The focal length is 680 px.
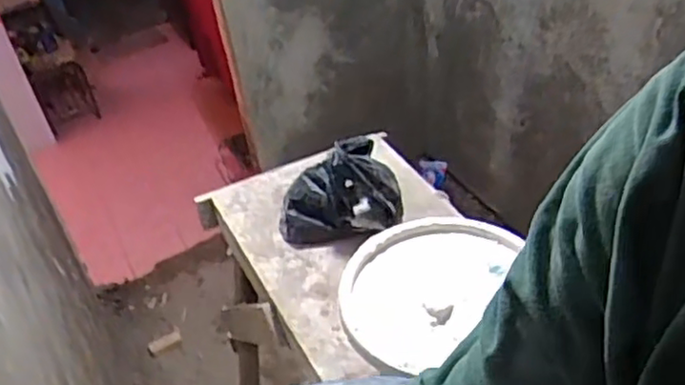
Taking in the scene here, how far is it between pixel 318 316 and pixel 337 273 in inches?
3.86

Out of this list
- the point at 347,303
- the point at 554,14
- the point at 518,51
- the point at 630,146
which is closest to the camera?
the point at 630,146

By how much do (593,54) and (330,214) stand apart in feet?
4.067

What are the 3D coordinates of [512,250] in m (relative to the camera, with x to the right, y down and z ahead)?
(0.247, 0.084, 0.982)

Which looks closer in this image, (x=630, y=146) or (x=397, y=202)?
(x=630, y=146)

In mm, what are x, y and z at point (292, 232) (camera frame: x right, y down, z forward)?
(-94, 74, 1273)

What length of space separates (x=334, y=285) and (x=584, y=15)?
4.621ft

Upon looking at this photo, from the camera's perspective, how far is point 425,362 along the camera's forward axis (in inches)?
33.91

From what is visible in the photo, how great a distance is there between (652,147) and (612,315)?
70mm

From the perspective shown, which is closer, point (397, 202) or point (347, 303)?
point (347, 303)

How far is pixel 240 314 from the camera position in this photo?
144.6 cm

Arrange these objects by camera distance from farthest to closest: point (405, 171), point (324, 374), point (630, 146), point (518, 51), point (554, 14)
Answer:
point (518, 51) → point (554, 14) → point (405, 171) → point (324, 374) → point (630, 146)

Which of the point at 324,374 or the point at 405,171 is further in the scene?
the point at 405,171

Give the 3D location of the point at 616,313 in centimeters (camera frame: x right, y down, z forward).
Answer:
(11.2, 4.9, 27.8)

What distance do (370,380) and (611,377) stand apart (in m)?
0.483

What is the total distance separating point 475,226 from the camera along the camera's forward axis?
3.360ft

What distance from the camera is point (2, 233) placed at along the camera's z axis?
1.579 metres

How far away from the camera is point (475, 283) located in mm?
949

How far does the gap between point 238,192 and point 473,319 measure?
63.7cm

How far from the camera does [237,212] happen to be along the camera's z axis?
4.474ft

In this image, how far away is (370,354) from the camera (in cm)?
86.3

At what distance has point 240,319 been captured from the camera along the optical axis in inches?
57.06

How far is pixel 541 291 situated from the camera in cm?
31.6
